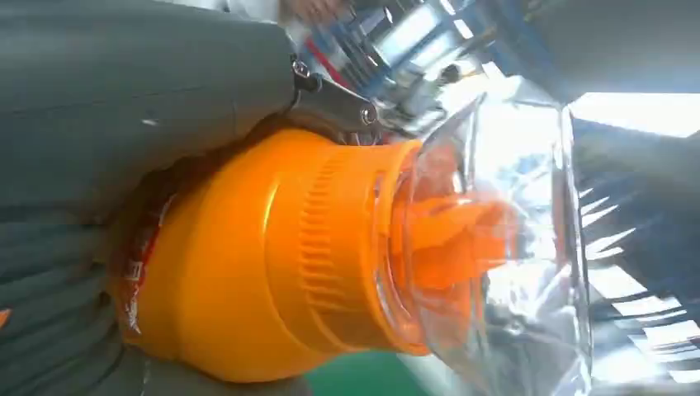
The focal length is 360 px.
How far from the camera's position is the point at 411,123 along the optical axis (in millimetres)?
3049
